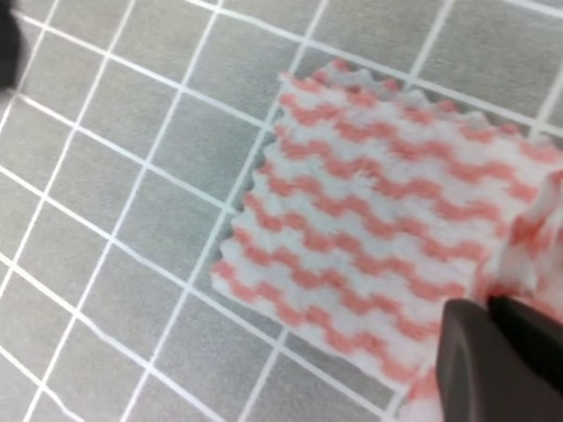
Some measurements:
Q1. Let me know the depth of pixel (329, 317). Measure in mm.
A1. Roughly 206mm.

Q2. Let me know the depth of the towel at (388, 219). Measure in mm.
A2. Roughly 201mm.

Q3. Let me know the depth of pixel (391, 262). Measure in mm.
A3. Roughly 198mm.

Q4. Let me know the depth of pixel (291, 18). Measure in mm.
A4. Roughly 228mm.

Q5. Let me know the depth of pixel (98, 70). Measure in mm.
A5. Roughly 265mm.

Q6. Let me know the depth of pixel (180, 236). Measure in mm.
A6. Roughly 236mm.

